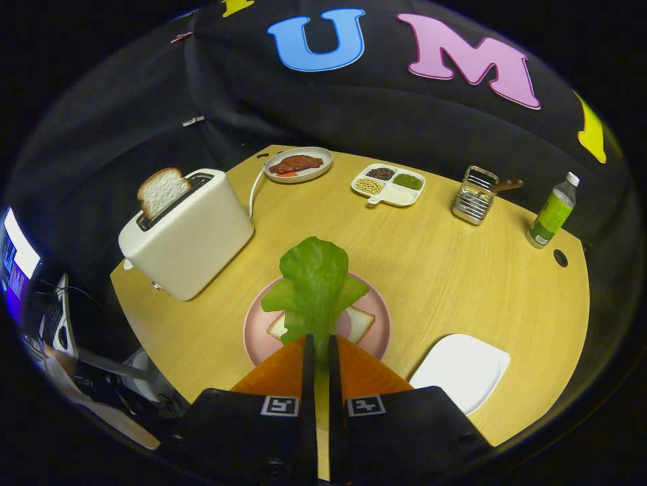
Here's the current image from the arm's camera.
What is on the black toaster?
The toaster is white, not black; bread sticks out of it.
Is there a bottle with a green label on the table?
Yes, near the right edge.
I want to know how far point 470,376 is from the camera. Measure in millimeters. Leave out the unit.
197
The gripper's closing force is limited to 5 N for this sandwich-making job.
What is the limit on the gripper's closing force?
5 N
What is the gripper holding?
A green lettuce leaf
